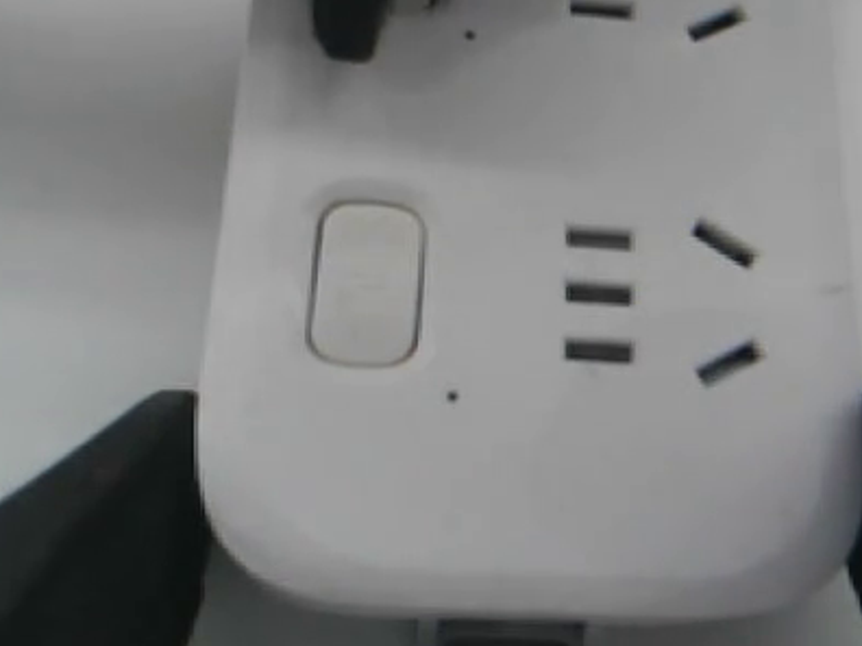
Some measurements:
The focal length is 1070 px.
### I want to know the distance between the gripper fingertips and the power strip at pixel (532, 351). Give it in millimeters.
Looks like 19 mm.

